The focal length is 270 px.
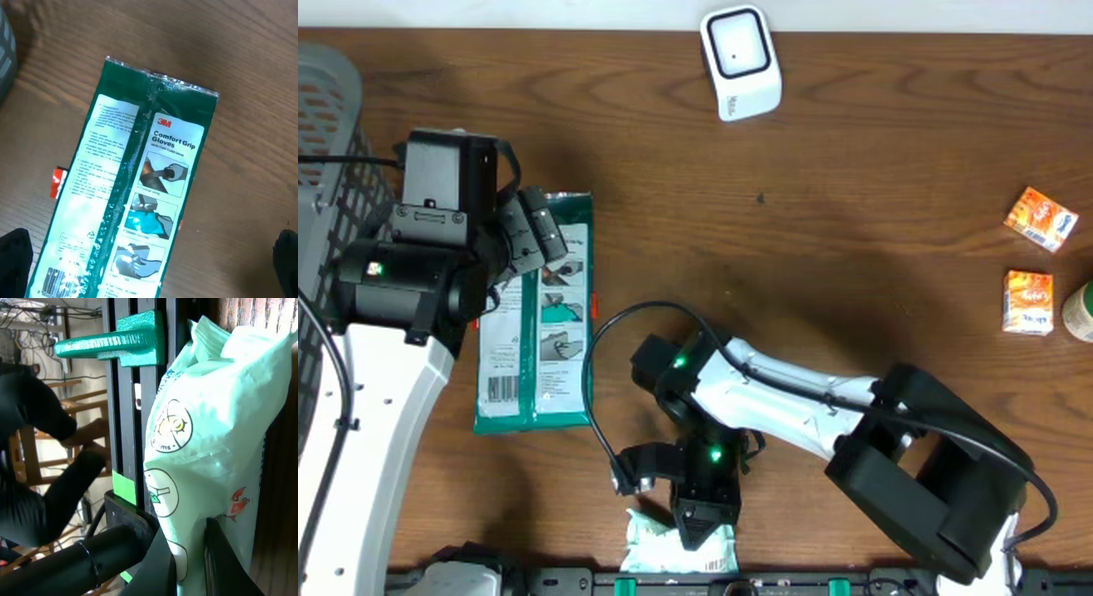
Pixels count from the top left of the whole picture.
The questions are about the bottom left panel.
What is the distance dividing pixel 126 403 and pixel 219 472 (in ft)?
0.27

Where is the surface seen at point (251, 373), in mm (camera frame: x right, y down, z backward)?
(27, -20, -69)

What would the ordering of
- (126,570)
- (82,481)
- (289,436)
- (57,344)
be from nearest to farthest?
(289,436) < (57,344) < (126,570) < (82,481)

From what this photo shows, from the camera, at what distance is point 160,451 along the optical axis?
77mm

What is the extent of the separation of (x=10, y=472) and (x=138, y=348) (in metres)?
1.13

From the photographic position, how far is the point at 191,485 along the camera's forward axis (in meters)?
0.08

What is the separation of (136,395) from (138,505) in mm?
62

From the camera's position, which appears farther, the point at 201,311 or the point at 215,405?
the point at 201,311

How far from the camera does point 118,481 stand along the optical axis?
0.17 m

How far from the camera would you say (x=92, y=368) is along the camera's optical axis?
1881 millimetres

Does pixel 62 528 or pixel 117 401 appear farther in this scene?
pixel 62 528

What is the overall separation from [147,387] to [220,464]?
0.218 feet

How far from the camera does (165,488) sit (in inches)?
3.00

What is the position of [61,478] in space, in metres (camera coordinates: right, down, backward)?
(-0.361, 0.130, -1.183)

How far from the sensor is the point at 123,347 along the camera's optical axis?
4.75 inches

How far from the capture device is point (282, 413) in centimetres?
9.7

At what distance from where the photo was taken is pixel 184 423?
2.99 inches
